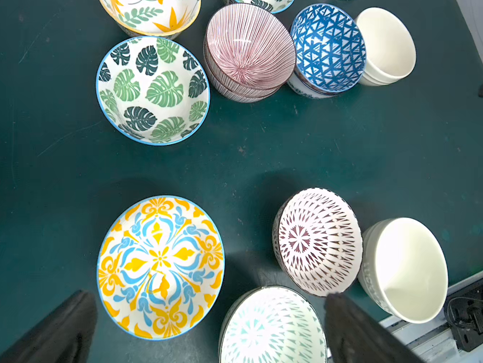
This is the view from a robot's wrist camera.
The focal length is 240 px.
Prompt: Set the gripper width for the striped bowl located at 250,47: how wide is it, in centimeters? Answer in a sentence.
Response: The width across the striped bowl located at 250,47 works out to 11.2 centimeters.

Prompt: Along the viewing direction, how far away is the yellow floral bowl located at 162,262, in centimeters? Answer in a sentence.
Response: The yellow floral bowl located at 162,262 lies at roughly 26.8 centimeters from the camera.

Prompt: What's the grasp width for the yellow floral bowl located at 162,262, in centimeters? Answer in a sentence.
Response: The yellow floral bowl located at 162,262 is roughly 11.7 centimeters across.

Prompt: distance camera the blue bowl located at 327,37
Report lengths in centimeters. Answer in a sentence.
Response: The distance from the camera to the blue bowl located at 327,37 is 35.7 centimeters.

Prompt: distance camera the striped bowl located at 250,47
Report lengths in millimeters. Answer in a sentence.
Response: The striped bowl located at 250,47 lies at roughly 329 millimeters from the camera.

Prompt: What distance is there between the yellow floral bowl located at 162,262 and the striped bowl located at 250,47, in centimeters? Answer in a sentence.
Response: A straight line from the yellow floral bowl located at 162,262 to the striped bowl located at 250,47 would be 28.0 centimeters long.

